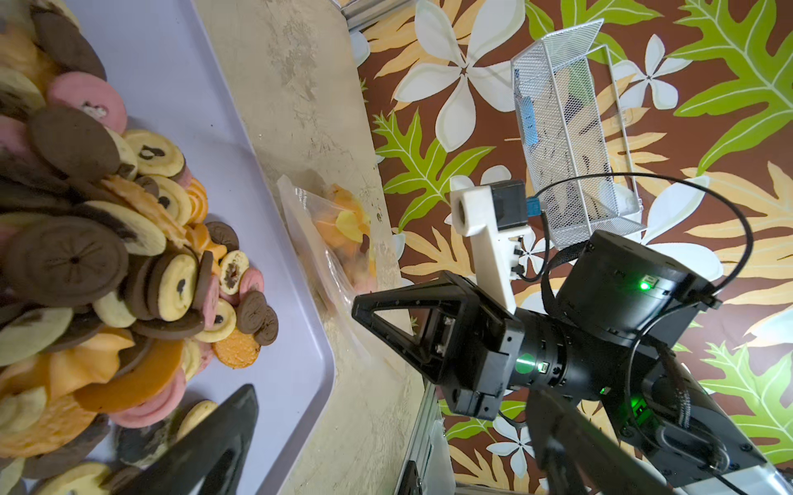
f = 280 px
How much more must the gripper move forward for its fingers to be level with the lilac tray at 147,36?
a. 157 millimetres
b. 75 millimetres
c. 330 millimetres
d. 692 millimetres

a. 157 millimetres

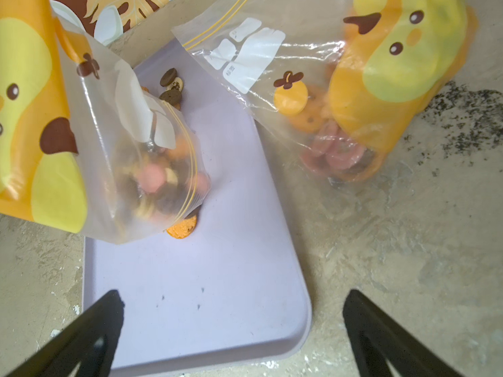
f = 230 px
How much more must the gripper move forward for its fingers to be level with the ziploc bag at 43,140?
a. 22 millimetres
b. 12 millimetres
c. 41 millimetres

c. 41 millimetres

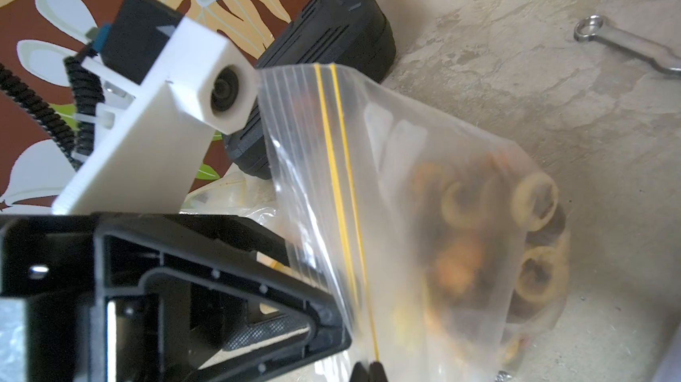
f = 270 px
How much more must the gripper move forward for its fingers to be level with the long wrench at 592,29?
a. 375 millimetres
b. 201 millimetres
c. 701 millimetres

b. 201 millimetres

